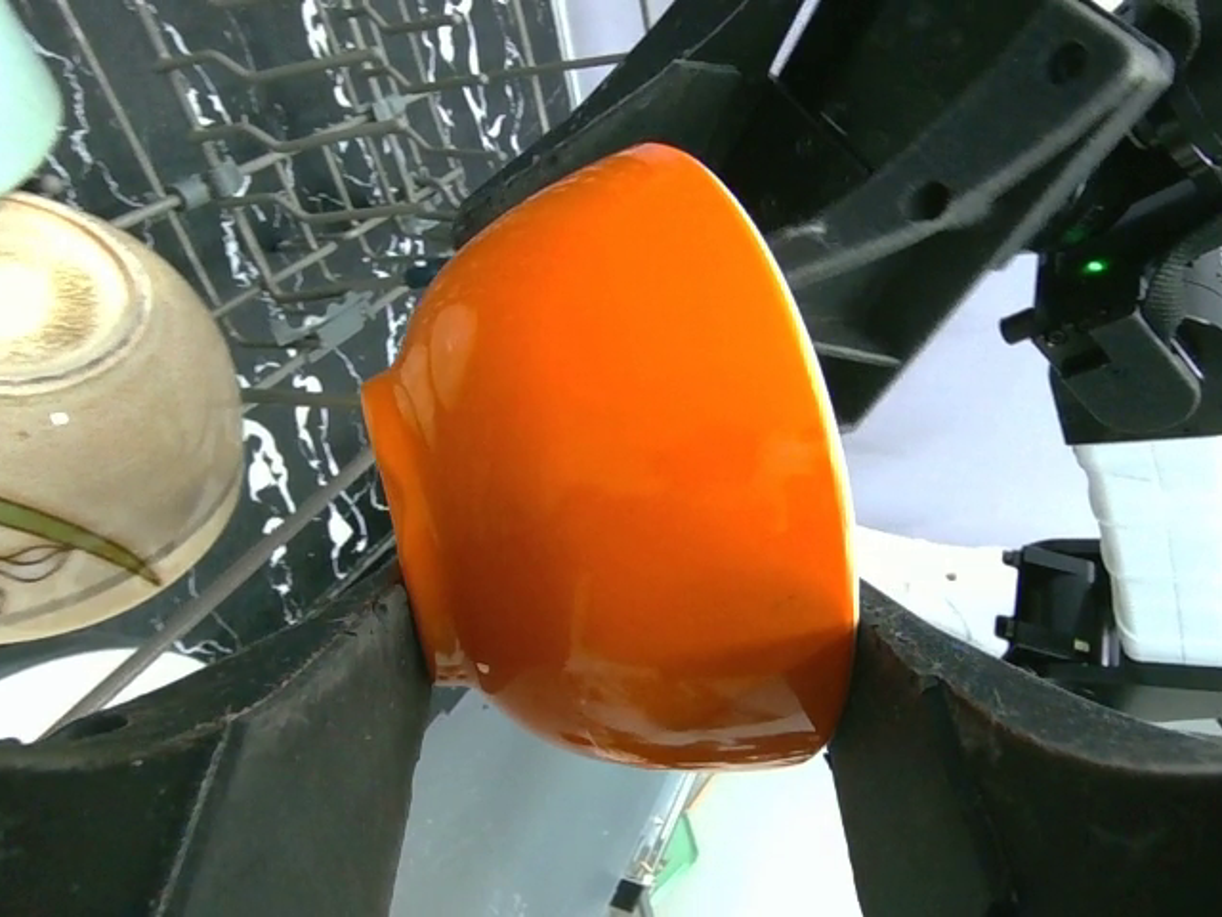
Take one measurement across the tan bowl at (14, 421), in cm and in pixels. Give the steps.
Actual span ~ 10.4 cm
Edge pixels: (42, 199), (42, 637)
Span in the image = 637 - 199 = 438 px
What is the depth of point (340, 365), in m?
0.442
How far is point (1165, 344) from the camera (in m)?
0.255
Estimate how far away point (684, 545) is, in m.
0.103
